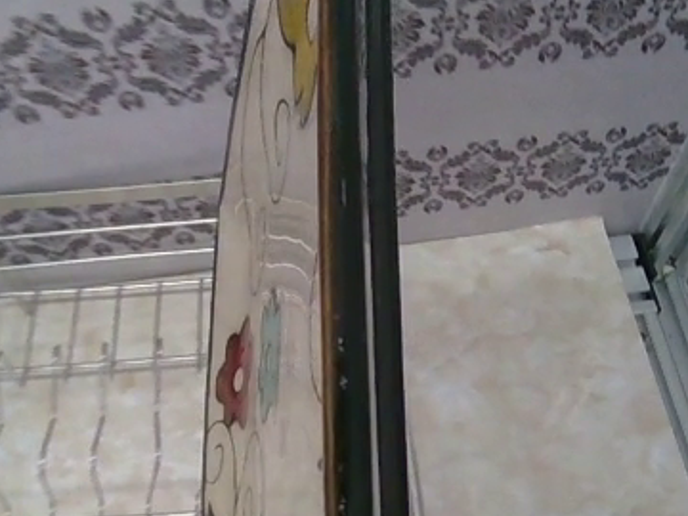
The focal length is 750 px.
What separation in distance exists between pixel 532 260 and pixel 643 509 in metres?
0.20

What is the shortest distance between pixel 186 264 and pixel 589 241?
305 millimetres

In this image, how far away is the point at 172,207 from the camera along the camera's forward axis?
1.684 feet

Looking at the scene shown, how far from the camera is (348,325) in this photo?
0.08 meters

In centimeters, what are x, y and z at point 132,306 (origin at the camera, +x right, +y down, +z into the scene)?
(-15.8, 3.7, 56.1)

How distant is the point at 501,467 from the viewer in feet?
1.59

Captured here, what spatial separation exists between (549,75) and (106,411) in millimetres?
364

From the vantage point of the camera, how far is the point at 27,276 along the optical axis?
0.55m

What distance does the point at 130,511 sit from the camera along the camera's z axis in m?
0.48

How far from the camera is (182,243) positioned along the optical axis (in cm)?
54.6

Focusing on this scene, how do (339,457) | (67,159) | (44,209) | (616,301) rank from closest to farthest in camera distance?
(339,457)
(67,159)
(44,209)
(616,301)

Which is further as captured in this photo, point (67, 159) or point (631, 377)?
point (631, 377)

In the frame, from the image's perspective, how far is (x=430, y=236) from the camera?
57.5 centimetres

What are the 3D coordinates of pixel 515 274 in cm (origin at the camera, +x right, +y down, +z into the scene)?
(12.8, 1.3, 56.4)

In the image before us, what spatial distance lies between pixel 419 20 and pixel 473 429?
0.857ft

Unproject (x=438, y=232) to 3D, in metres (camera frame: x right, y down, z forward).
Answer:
(0.071, -0.018, 0.572)

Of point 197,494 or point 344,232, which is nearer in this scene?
point 344,232

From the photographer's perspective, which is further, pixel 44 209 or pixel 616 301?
pixel 616 301

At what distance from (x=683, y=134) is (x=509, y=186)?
0.389 feet

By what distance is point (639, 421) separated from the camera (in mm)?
498

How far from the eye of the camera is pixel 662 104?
48.5 cm

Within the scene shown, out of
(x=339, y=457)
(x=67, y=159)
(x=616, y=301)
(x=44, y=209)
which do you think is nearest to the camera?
(x=339, y=457)

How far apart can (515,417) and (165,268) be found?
275 mm
